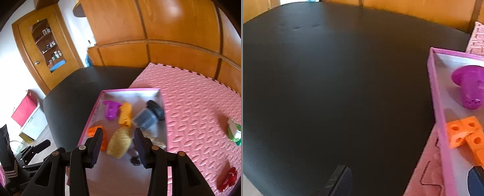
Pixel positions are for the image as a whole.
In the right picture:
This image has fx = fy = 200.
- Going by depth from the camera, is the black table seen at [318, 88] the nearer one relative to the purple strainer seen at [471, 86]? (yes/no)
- no
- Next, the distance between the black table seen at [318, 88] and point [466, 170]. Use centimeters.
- The distance is about 24.8 cm.
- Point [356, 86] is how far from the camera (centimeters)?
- Its depth is about 31.9 cm.
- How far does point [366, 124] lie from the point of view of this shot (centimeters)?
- 25.7 cm.
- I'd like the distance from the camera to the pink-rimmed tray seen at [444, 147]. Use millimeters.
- Its depth is about 164 mm.
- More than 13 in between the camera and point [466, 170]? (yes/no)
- no
